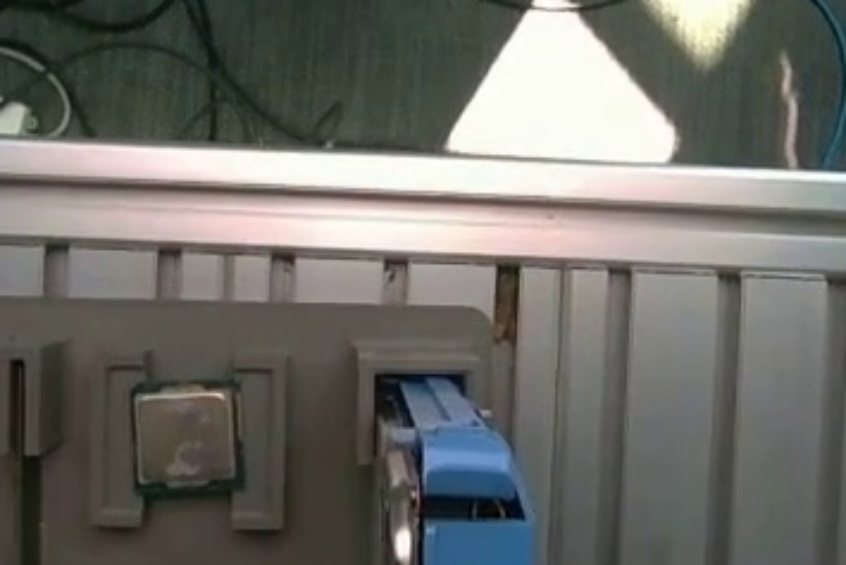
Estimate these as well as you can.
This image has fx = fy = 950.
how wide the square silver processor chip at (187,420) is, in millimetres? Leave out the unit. 33
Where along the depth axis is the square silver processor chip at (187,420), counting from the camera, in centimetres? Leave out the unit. 31.1
